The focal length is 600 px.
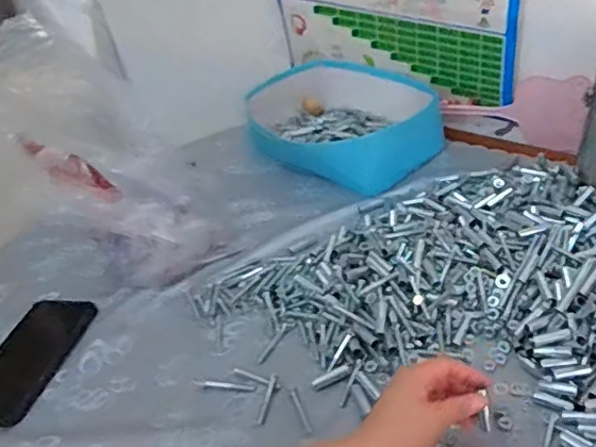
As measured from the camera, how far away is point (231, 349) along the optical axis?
0.703 metres

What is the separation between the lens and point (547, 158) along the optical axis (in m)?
0.858

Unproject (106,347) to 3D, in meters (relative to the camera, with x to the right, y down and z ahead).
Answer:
(-0.203, 0.139, 0.741)

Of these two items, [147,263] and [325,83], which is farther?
[325,83]

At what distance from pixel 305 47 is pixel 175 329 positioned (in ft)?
2.051

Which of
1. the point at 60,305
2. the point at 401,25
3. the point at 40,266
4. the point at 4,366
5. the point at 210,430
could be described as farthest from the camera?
the point at 401,25

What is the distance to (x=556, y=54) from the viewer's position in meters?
0.897

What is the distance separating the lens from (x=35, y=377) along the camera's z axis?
712mm

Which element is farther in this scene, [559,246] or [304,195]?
[304,195]

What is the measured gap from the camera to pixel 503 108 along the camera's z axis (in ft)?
3.232

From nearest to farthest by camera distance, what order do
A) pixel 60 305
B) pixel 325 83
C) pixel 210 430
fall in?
pixel 210 430, pixel 60 305, pixel 325 83

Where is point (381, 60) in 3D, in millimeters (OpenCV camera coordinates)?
(151, -288, 1062)

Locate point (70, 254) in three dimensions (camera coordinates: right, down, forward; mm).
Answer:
(-291, 42, 900)

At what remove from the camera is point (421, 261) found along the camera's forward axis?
708 mm

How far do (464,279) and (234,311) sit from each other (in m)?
0.274

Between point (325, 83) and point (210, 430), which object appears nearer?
point (210, 430)

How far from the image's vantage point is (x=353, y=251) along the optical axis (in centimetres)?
76.9

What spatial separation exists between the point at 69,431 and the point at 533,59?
797 millimetres

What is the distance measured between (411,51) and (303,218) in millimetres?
370

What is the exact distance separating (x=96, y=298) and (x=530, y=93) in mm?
705

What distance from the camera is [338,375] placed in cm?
63.4

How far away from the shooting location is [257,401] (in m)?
0.634

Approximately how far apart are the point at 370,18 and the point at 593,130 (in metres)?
0.468
